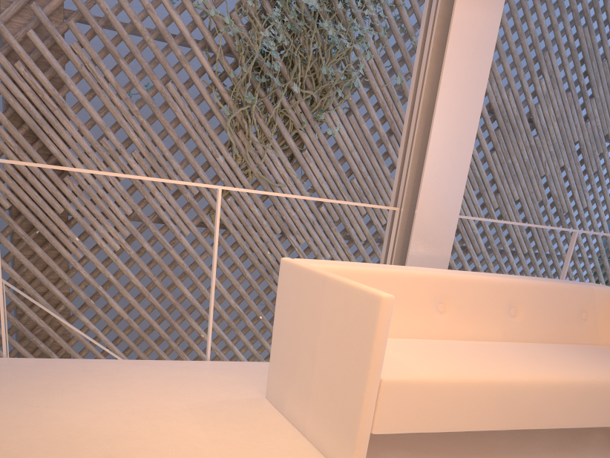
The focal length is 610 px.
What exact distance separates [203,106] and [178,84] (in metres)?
1.54

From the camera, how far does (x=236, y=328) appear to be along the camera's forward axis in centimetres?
341

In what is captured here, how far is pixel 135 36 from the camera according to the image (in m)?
4.50

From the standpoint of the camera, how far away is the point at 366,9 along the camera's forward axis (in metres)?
3.68

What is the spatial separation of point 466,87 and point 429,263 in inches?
18.5

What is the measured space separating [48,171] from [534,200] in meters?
3.00

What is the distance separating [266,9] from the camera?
3357 mm

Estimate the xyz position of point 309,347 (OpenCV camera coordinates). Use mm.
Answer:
(12, 241, 1303)

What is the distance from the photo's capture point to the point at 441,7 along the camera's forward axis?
1991 millimetres

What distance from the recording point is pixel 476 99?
6.46 ft

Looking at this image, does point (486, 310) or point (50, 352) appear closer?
point (486, 310)

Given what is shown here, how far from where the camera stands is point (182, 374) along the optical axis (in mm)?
1642

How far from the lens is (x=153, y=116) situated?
3.18 metres

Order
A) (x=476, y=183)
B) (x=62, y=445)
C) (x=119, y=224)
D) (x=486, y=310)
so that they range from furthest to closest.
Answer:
(x=476, y=183), (x=119, y=224), (x=486, y=310), (x=62, y=445)

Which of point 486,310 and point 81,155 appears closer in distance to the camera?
point 486,310

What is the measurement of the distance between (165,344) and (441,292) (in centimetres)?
352

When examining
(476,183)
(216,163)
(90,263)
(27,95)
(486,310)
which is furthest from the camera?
(90,263)

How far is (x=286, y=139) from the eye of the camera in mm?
3463

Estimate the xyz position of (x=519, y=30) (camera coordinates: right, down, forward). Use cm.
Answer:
(120, -103, 411)

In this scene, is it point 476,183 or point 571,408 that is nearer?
point 571,408

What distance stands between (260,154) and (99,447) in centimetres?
244

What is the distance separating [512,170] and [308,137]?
1459mm

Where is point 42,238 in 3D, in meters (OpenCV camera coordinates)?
(-1.23, 0.04, 2.99)
